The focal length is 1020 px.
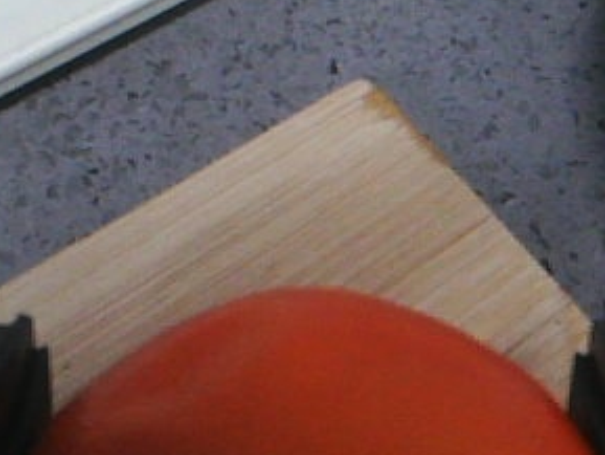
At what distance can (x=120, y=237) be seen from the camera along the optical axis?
0.525 ft

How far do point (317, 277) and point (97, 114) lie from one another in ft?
0.183

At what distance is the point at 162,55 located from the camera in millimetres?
194

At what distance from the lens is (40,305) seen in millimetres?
154

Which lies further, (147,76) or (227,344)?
(147,76)

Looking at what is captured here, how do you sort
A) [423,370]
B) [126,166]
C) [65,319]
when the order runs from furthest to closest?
[126,166] → [65,319] → [423,370]

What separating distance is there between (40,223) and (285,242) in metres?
0.044

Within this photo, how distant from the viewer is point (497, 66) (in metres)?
0.199

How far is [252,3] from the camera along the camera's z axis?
201 millimetres

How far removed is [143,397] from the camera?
0.100 m

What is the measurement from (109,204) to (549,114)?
0.275ft

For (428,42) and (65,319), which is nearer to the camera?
(65,319)

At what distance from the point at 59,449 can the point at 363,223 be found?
0.075m

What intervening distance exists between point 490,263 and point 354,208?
2.3cm

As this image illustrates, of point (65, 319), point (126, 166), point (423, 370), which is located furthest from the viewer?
point (126, 166)

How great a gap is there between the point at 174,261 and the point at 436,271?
0.134 feet

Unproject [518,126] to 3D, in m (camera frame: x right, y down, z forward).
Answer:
(0.041, -0.019, 0.192)

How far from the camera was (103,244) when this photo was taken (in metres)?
0.159

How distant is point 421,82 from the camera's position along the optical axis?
0.196m

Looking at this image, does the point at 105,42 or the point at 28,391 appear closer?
the point at 28,391

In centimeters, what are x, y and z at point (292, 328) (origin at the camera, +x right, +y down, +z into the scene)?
(-0.1, 1.0, 10.2)

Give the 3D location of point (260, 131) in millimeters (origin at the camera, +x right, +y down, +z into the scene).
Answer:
(-8, -18, 188)

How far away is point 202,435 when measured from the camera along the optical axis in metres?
0.092
